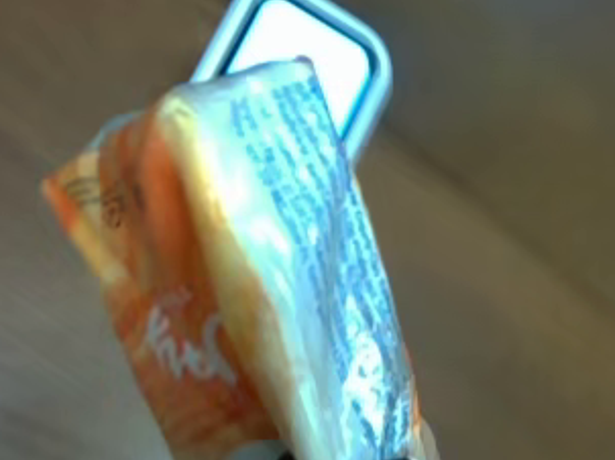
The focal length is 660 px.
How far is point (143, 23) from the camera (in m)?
0.394
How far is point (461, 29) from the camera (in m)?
0.367
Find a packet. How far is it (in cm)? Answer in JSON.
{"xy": [208, 208], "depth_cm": 7.6}
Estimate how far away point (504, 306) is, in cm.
43.7
